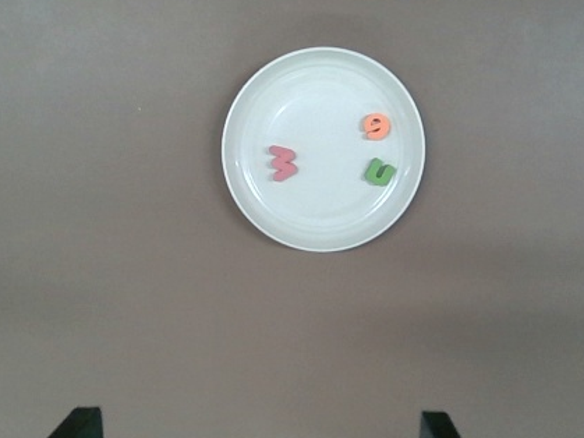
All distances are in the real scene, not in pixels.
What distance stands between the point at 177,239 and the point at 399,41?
0.30 meters

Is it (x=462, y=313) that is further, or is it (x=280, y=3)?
(x=462, y=313)

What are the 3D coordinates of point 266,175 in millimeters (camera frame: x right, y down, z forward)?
(-25, -44, 549)

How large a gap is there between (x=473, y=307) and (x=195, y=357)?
30.8 cm

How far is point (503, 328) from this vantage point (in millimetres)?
584

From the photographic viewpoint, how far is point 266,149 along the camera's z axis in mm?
544

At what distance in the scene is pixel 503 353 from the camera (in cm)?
59.0

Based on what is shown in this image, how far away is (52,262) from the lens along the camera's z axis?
57.3cm

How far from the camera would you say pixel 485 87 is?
538 millimetres

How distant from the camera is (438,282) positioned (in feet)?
1.89

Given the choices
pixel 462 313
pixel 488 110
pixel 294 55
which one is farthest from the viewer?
pixel 462 313

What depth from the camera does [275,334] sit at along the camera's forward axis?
0.59 metres

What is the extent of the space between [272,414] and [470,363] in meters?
0.23

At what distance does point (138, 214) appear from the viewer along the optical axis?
56.3 centimetres

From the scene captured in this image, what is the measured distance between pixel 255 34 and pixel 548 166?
0.33 metres

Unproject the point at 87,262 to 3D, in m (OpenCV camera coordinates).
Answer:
(-0.217, 0.047, 0.573)

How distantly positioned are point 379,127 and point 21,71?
1.179 ft

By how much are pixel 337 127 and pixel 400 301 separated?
19.8 centimetres

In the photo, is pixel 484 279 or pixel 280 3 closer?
pixel 280 3

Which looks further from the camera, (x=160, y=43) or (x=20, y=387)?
(x=20, y=387)

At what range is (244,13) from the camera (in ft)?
1.73

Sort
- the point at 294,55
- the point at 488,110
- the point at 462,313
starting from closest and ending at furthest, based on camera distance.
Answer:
1. the point at 294,55
2. the point at 488,110
3. the point at 462,313

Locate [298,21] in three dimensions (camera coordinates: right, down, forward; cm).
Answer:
(0.7, -19.2, 52.8)
